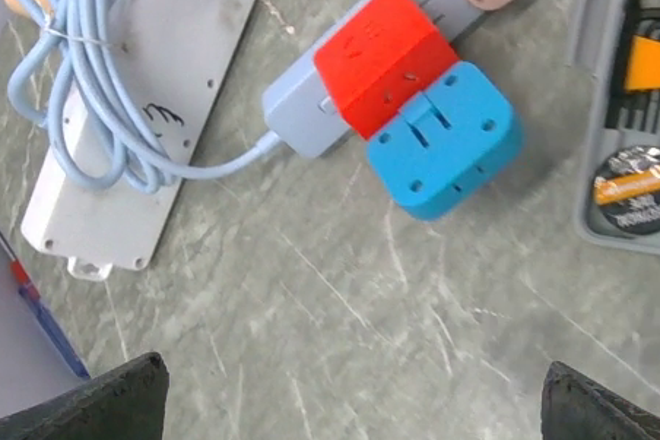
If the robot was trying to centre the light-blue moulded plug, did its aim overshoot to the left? Yes.
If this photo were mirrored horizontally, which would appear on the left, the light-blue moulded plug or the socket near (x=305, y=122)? The light-blue moulded plug.
